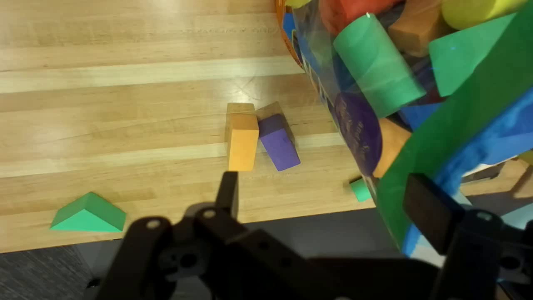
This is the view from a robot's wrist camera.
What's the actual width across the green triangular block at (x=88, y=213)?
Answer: roughly 61 mm
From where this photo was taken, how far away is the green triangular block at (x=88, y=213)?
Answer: roughly 458 mm
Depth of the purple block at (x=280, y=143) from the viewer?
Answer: roughly 434 mm
